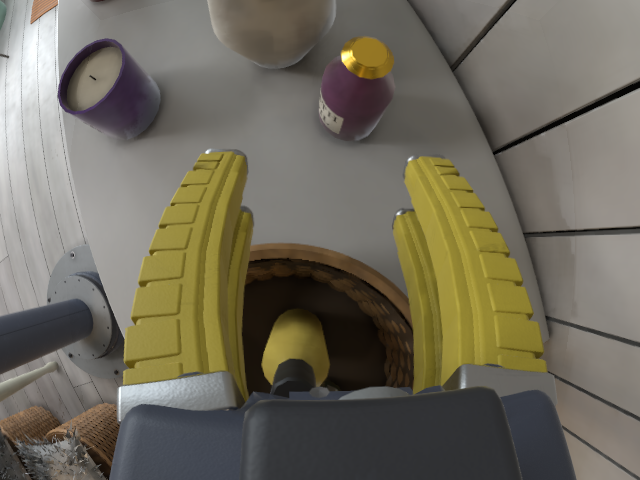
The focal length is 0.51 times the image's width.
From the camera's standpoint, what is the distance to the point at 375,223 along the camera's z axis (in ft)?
1.030

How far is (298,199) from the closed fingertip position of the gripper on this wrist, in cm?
16.8

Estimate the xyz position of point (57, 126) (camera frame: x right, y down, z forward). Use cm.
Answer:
(-118.1, -51.1, 106.2)

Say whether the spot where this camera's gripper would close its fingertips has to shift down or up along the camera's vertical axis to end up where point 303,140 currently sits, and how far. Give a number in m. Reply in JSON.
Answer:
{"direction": "up", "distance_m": 0.079}

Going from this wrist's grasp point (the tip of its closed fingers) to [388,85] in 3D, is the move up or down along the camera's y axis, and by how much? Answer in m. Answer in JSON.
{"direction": "up", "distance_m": 0.100}

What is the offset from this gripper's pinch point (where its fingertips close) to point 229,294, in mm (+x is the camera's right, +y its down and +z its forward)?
(-35, 39, -33)

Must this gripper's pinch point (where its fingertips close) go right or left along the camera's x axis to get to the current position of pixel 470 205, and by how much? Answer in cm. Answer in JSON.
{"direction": "right", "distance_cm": 5.0}

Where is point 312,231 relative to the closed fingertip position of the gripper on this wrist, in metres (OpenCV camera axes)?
(-0.010, 0.011, 0.165)

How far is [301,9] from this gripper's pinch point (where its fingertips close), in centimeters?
16.6

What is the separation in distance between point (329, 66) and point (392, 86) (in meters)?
0.053

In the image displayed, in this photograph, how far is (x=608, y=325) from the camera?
0.220 metres

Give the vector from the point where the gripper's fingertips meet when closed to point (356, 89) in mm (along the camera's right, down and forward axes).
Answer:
(24, -91, 75)

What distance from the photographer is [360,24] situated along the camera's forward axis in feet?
1.038

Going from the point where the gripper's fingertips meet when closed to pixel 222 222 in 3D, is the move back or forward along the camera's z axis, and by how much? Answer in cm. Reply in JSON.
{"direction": "back", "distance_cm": 5.0}

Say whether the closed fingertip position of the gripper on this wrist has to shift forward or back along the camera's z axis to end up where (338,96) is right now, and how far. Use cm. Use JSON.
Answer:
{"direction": "forward", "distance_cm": 8.6}

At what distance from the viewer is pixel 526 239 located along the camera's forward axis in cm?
32.5

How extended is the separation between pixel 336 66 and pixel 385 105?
0.162 ft

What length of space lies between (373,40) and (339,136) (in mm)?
114

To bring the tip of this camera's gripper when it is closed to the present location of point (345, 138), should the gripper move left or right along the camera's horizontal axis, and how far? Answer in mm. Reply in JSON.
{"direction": "right", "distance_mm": 22}

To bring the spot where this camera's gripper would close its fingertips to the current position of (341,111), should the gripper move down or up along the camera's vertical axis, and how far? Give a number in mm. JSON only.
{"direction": "up", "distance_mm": 82}
